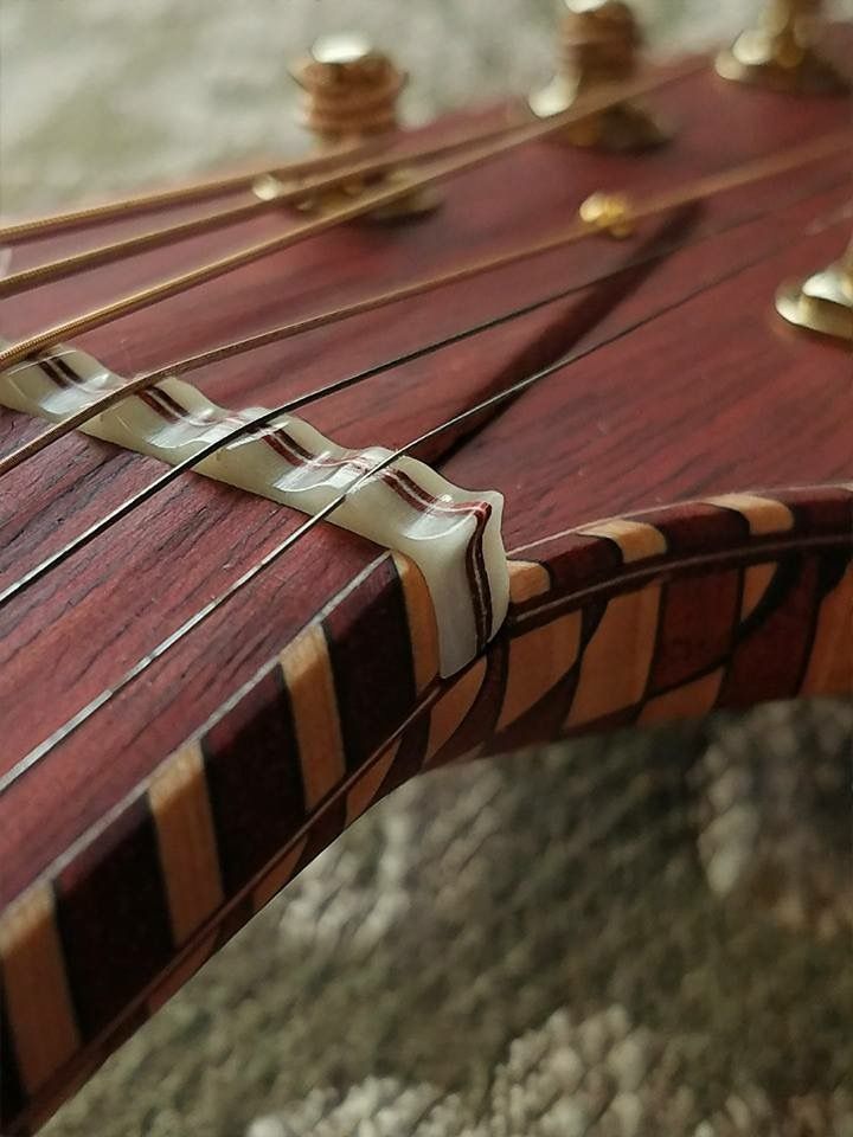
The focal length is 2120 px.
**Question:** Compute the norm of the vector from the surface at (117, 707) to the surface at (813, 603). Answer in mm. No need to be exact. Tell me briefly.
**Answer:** My estimate is 54 millimetres.

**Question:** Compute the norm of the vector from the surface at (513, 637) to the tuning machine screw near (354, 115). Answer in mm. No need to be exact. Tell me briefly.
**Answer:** My estimate is 63 millimetres.

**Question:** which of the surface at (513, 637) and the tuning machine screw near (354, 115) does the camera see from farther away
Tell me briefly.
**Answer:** The tuning machine screw near (354, 115) sits farther back.

